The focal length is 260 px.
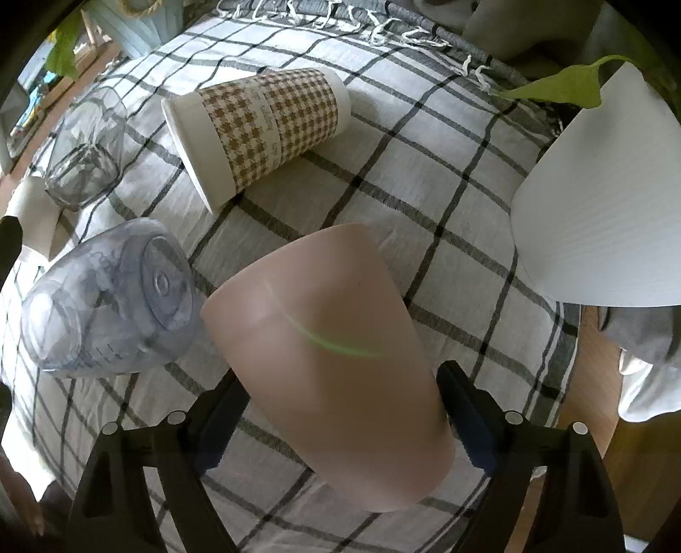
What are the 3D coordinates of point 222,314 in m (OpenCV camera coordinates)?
(-0.035, 0.006, 0.070)

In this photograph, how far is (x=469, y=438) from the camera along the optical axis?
7.2cm

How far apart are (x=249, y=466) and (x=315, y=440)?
8.5cm

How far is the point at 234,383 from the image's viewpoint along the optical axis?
0.09 metres

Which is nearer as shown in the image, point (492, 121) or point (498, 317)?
point (498, 317)

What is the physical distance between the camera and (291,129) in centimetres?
10.8

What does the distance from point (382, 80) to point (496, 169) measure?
12.3 cm

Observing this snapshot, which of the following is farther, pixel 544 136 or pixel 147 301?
pixel 544 136

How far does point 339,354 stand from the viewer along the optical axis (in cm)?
7.0

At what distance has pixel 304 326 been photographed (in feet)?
0.22

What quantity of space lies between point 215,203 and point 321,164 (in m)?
0.07

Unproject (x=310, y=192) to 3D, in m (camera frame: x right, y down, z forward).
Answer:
(-0.020, -0.059, 0.147)

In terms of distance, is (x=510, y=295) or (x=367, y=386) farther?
(x=510, y=295)

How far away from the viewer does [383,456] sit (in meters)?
0.07

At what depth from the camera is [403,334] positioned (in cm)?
8.2

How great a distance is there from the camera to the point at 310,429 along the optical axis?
0.07 m

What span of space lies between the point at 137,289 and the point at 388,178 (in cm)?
14.9
